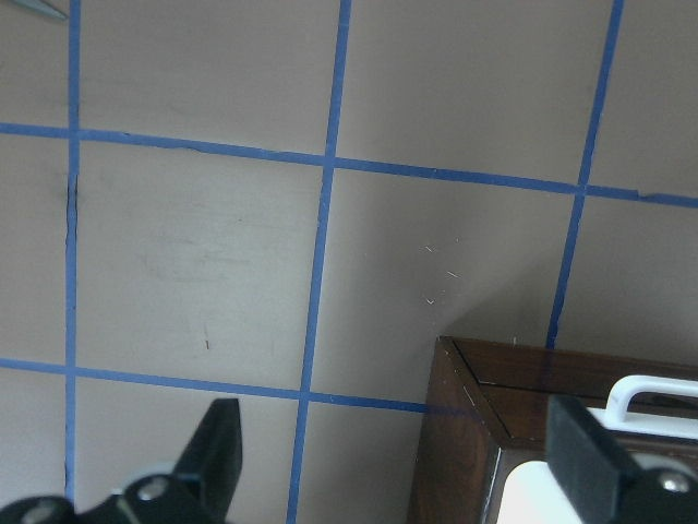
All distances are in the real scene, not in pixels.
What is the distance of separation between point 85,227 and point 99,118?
104 millimetres

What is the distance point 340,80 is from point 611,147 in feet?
0.858

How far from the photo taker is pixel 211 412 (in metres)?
0.125

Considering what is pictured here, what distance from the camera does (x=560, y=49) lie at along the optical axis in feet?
1.516

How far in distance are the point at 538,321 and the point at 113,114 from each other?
1.485ft

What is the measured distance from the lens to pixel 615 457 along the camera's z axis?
104mm

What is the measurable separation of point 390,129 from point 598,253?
0.767ft

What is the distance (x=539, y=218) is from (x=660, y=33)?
19.9cm

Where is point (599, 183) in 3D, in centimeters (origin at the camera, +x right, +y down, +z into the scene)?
(23.3, -7.3, 47.9)

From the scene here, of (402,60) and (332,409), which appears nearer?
(402,60)

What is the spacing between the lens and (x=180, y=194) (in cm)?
48.2

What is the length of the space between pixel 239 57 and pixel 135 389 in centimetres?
34.1

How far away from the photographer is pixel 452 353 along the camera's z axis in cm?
45.9

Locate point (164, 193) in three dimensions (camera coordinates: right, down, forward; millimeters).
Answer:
(-181, -64, 482)

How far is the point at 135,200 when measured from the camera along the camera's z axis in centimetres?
48.2

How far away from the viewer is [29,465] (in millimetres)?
524

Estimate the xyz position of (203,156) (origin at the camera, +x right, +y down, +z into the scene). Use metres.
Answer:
(-0.142, -0.098, 0.476)

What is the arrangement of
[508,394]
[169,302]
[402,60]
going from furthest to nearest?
[169,302] → [402,60] → [508,394]

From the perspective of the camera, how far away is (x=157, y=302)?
1.633ft

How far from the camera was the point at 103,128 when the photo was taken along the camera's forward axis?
1.550 feet

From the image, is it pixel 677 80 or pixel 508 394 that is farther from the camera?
pixel 677 80

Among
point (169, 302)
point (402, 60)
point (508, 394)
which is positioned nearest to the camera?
point (508, 394)
